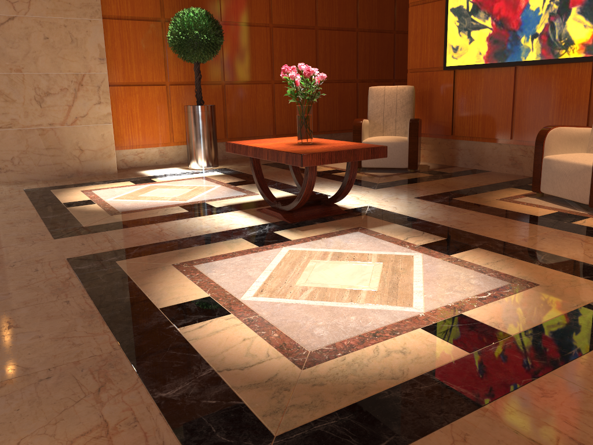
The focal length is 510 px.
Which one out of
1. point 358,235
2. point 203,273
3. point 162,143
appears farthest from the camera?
point 162,143

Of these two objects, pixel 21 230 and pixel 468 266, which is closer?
pixel 468 266

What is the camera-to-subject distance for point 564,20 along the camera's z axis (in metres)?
4.74

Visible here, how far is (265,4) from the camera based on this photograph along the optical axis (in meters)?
7.34

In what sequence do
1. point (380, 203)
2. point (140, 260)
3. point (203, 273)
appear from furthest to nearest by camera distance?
point (380, 203), point (140, 260), point (203, 273)

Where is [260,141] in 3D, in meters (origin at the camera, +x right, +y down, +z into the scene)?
(-0.29, -0.49, 4.17)

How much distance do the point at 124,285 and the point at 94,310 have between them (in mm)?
306

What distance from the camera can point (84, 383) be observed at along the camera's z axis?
1.70 metres

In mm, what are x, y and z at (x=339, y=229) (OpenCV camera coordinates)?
(291, 186, 3504)

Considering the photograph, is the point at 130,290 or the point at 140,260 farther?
the point at 140,260

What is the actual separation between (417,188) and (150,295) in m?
3.10

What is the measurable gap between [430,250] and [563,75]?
2.97 metres

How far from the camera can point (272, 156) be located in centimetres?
358

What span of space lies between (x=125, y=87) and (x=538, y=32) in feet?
15.7

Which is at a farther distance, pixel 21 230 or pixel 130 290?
pixel 21 230

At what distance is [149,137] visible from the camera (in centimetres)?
677

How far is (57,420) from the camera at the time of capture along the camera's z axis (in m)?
1.50

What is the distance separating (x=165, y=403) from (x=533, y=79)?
16.0ft

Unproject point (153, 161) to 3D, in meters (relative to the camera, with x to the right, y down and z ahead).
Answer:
(-1.92, -0.54, 6.89)

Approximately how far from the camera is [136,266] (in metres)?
2.84

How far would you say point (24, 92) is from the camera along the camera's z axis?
5638mm

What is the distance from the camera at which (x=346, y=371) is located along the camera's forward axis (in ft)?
5.68

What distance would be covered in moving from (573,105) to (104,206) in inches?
173
